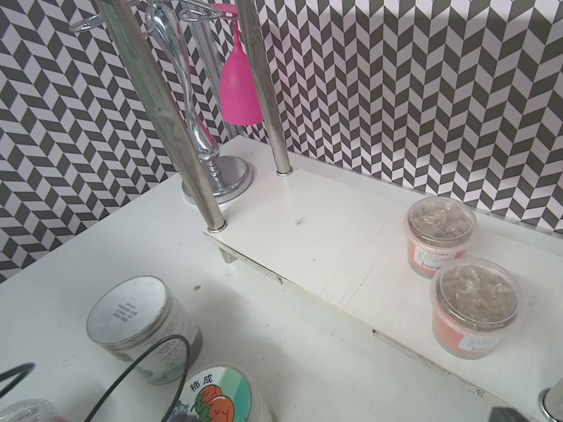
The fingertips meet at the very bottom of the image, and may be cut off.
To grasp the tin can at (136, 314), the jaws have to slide left.
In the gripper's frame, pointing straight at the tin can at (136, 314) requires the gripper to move down.
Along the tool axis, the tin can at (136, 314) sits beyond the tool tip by 19.3 centimeters.
